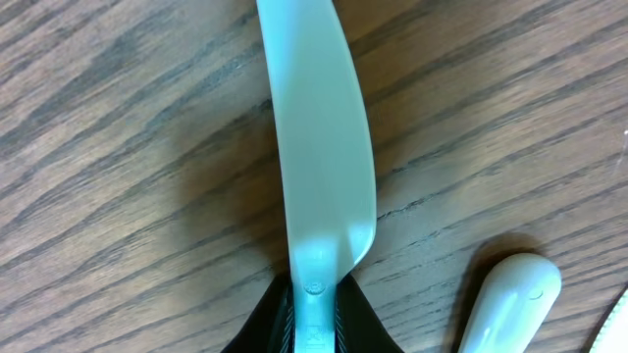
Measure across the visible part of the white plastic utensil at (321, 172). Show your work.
True size ~ 2.1 cm
Opposite edges: (282, 177), (373, 167)
Size in the image = sqrt((373 - 282)**2 + (177 - 167)**2) = 92 px
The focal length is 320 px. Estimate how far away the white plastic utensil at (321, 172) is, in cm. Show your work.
Distance from the camera = focal length * true size / size in the image = 320 * 2.1 / 92 = 7.3 cm
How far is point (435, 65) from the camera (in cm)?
6.8
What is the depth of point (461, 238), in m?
0.087
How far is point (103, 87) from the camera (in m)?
0.072
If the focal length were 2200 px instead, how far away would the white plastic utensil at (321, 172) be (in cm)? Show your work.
Distance from the camera = focal length * true size / size in the image = 2200 * 2.1 / 92 = 50.2 cm
